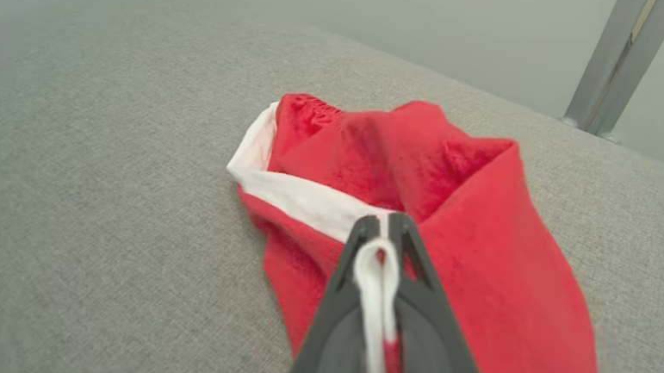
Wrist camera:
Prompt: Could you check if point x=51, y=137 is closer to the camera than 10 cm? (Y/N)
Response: N

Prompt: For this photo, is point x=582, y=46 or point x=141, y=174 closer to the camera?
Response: Point x=141, y=174

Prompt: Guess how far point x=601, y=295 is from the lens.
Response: About 22.2 cm

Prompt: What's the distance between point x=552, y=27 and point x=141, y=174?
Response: About 59.6 cm

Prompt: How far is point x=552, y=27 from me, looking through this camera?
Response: About 60.4 cm

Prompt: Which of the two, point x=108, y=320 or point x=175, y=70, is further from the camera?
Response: Point x=175, y=70

